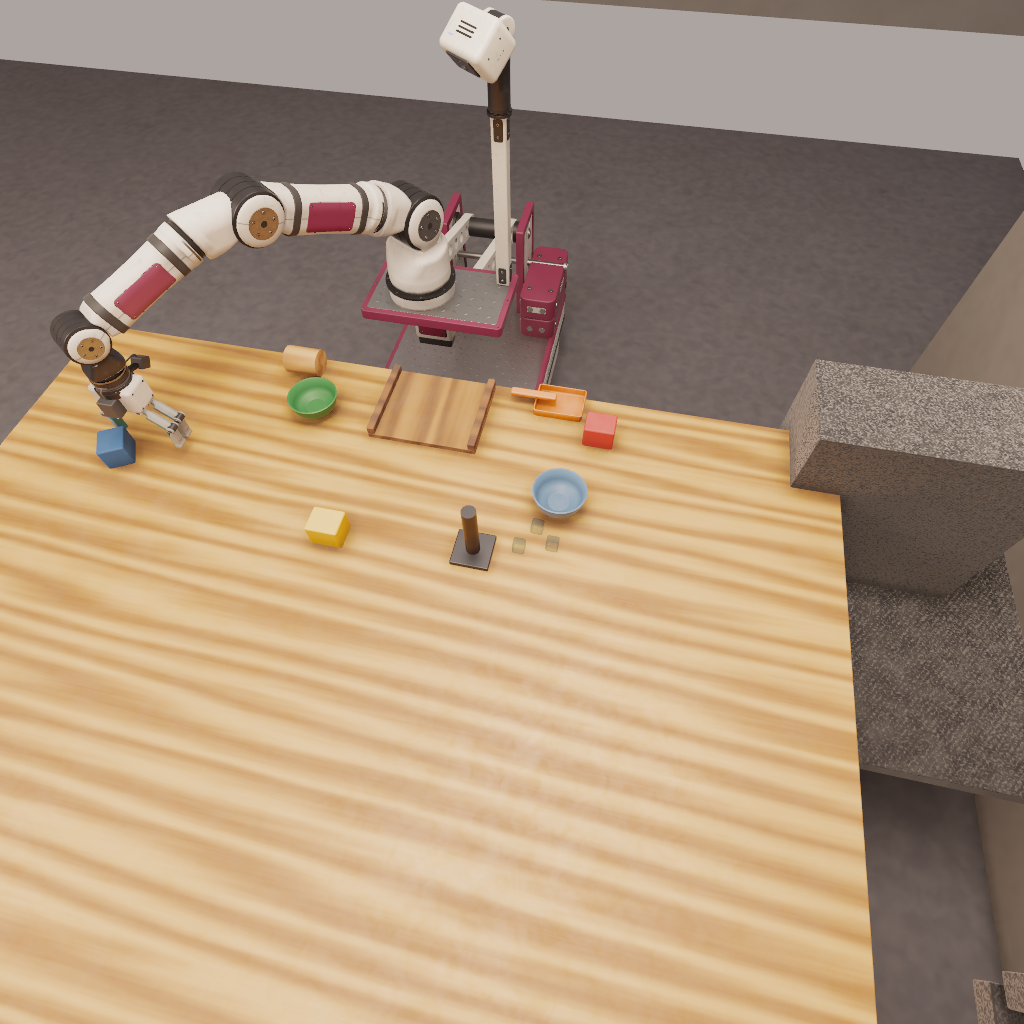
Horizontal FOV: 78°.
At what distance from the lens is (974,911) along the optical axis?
1.481 metres

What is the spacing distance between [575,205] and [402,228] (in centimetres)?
197.7

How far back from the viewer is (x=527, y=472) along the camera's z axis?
121.6cm

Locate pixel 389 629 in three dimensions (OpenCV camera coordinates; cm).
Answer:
(-20.3, 19.4, 104.6)

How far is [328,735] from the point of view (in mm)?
956

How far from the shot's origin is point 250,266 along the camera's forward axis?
110.62 inches

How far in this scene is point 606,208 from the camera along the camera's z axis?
3016mm

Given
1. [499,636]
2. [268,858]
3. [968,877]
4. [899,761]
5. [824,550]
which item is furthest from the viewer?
[968,877]

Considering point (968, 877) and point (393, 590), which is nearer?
point (393, 590)

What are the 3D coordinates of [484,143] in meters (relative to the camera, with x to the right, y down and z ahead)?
(-0.145, -1.948, 3.346)

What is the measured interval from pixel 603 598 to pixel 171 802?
71.7cm

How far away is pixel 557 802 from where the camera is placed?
0.902 metres

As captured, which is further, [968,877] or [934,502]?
[968,877]

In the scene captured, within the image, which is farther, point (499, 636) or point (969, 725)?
point (969, 725)

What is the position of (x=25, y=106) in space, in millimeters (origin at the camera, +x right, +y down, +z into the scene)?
(-2783, -2320, 3621)

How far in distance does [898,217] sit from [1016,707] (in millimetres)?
2568

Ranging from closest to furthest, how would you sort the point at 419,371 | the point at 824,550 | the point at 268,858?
1. the point at 268,858
2. the point at 824,550
3. the point at 419,371

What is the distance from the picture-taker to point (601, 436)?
1213 millimetres

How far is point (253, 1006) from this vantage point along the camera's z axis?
78.1cm

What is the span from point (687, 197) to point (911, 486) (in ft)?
8.005

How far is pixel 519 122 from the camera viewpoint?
136.21 inches

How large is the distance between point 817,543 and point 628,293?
72.50 inches

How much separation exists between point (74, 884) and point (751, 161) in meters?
3.757
